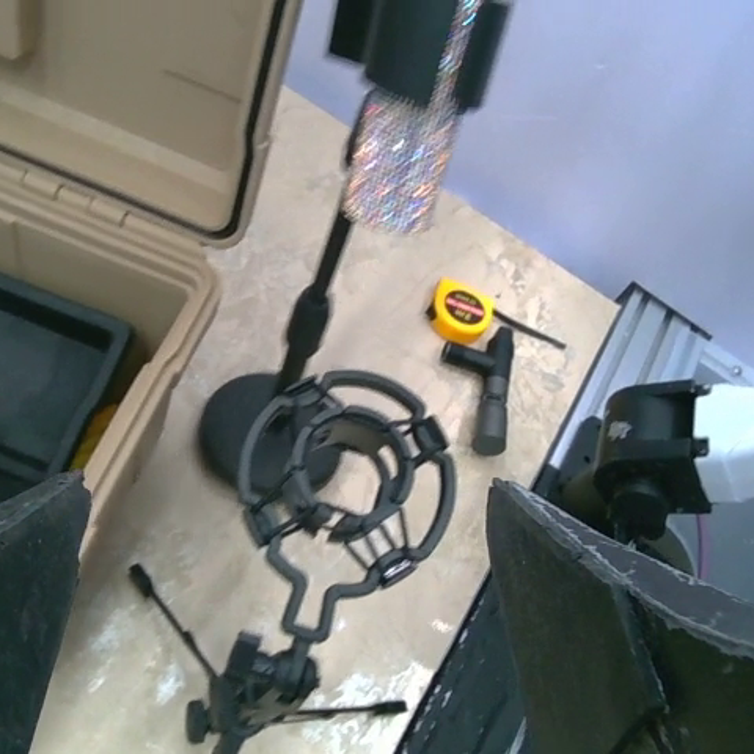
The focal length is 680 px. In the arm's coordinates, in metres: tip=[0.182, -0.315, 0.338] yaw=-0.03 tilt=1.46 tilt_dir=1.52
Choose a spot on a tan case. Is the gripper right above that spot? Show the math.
Tan case: pixel (38, 129)
Where the gripper would land: (196, 707)
Gap right in the image ≈ -0.127 m
Gap up in the image ≈ 0.265 m
Image right, in the arm's axes = (cos(yaw), sin(yaw)) = (cos(-0.03), sin(-0.03)) = (1.000, -0.030)
Image up, in the arm's axes = (-sin(yaw), cos(yaw)) = (0.030, 1.000)
Move = gap right × image right + gap up × image up = -0.127 × (1.000, -0.030) + 0.265 × (0.030, 1.000) = (-0.119, 0.269) m
Goal = tip + move = (0.182, -0.315) + (-0.119, 0.269) = (0.063, -0.046) m
Length of the move = √((-0.119)² + 0.269²) = 0.294 m
Lined up (within 0.02 m)? 0.294 ≥ 0.02, so no
